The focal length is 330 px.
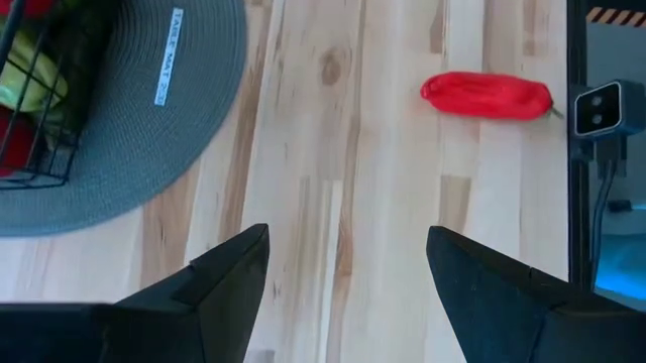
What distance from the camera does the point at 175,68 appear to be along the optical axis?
12.02 inches

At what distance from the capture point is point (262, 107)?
0.309m

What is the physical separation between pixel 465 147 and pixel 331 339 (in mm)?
222

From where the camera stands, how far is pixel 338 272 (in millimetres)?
298

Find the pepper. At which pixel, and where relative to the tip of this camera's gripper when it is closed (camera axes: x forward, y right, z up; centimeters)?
[488, 96], offset (18.7, 13.9, 10.0)

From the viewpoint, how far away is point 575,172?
0.323 m

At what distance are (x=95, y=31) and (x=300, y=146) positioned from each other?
0.203 metres

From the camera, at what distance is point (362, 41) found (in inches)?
12.90

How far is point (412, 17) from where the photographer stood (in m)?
0.336

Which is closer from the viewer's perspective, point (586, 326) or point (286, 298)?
point (586, 326)

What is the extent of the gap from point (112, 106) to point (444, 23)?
33.5cm

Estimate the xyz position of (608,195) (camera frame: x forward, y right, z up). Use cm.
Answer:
(30.5, 26.7, -1.0)

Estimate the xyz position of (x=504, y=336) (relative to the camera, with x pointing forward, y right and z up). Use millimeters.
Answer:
(71, 39, -33)

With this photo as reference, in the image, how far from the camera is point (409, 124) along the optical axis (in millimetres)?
320

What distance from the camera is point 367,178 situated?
308 mm

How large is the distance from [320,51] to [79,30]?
0.205 m

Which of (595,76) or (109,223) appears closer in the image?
(109,223)

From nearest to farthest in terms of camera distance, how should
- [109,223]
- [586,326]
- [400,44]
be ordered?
[586,326] < [109,223] < [400,44]
